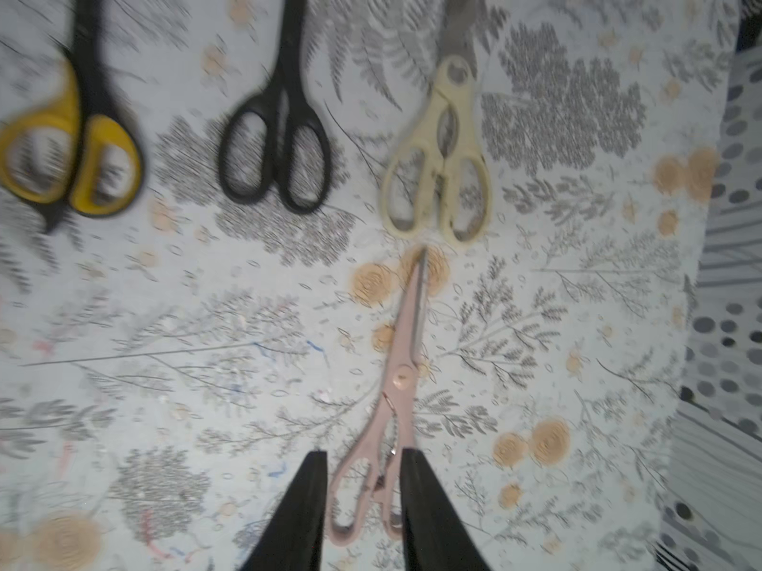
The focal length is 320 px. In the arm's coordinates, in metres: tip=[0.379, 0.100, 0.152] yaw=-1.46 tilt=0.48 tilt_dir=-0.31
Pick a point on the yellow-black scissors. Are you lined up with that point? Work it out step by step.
Yellow-black scissors: at (80, 113)
Where the gripper would land: (325, 355)
Error right in the image ≈ -0.139 m
Error up in the image ≈ 0.137 m
Image right, in the arm's axes = (cos(yaw), sin(yaw)) = (cos(-1.46), sin(-1.46)) = (0.111, -0.994)
Image up, in the arm's axes = (-sin(yaw), cos(yaw)) = (0.994, 0.111)
Move = error right × image right + error up × image up = -0.139 × (0.111, -0.994) + 0.137 × (0.994, 0.111) = (0.121, 0.153) m
Goal = tip + move = (0.379, 0.100) + (0.121, 0.153) = (0.500, 0.253) m
Distance to move = √(0.121² + 0.153²) = 0.195 m
Lined up (within 0.02 m)? 0.195 ≥ 0.02, so no
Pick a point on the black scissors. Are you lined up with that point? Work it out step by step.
Black scissors: at (264, 103)
Where the gripper would land: (325, 355)
Error right in the image ≈ -0.040 m
Error up in the image ≈ 0.154 m
Image right, in the arm's axes = (cos(yaw), sin(yaw)) = (cos(-1.46), sin(-1.46)) = (0.111, -0.994)
Image up, in the arm's axes = (-sin(yaw), cos(yaw)) = (0.994, 0.111)
Move = error right × image right + error up × image up = -0.040 × (0.111, -0.994) + 0.154 × (0.994, 0.111) = (0.149, 0.057) m
Goal = tip + move = (0.379, 0.100) + (0.149, 0.057) = (0.528, 0.157) m
Distance to move = √(0.149² + 0.057²) = 0.160 m
Lined up (within 0.02 m)? 0.160 ≥ 0.02, so no
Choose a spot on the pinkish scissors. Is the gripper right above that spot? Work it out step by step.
Pinkish scissors: at (401, 373)
Where the gripper would land: (325, 355)
Error right in the image ≈ 0.054 m
Error up in the image ≈ -0.013 m
Image right, in the arm's axes = (cos(yaw), sin(yaw)) = (cos(-1.46), sin(-1.46)) = (0.111, -0.994)
Image up, in the arm's axes = (-sin(yaw), cos(yaw)) = (0.994, 0.111)
Move = error right × image right + error up × image up = 0.054 × (0.111, -0.994) + (-0.013) × (0.994, 0.111) = (-0.007, -0.055) m
Goal = tip + move = (0.379, 0.100) + (-0.007, -0.055) = (0.372, 0.045) m
Distance to move = √((-0.007)² + (-0.055)²) = 0.055 m
Lined up (within 0.02 m)? 0.055 ≥ 0.02, so no
